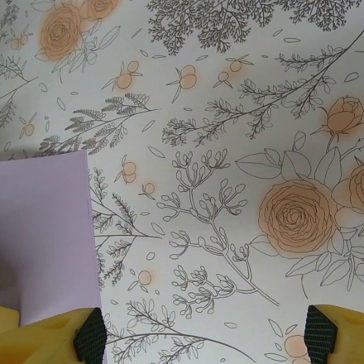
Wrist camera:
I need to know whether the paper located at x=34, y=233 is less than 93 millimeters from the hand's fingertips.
no
